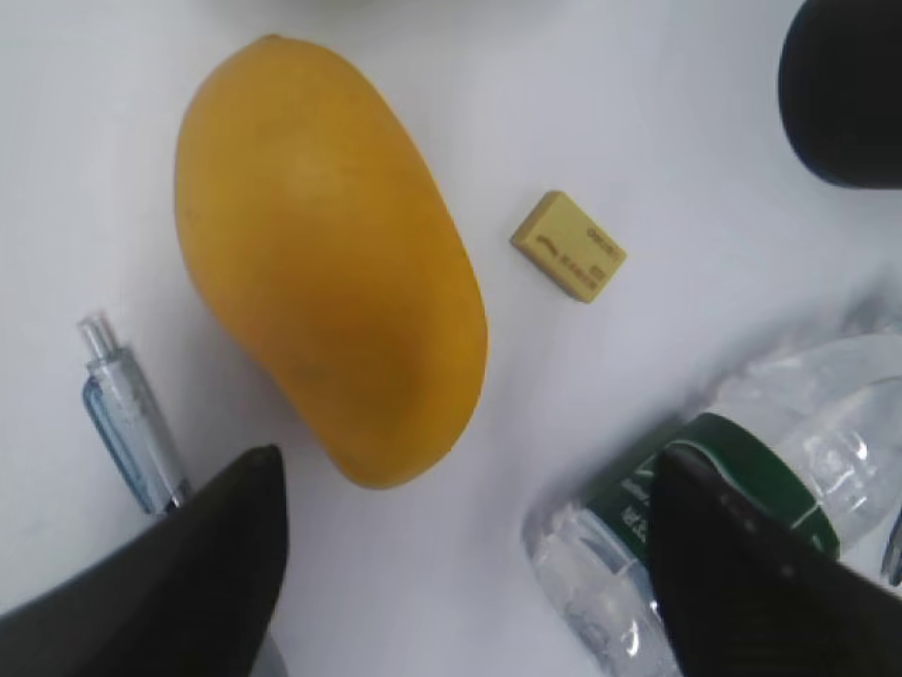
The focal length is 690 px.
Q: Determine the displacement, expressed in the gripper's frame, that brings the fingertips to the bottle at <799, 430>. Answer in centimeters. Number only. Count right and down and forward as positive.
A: 10.5, 3.9, 8.8
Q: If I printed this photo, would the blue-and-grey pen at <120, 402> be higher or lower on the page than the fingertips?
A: higher
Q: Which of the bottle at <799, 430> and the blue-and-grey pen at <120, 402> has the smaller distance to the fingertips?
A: blue-and-grey pen
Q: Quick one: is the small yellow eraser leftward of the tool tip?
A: nope
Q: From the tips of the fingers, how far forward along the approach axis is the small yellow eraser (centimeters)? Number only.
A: 11.0
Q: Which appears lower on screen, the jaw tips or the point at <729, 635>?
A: the point at <729, 635>
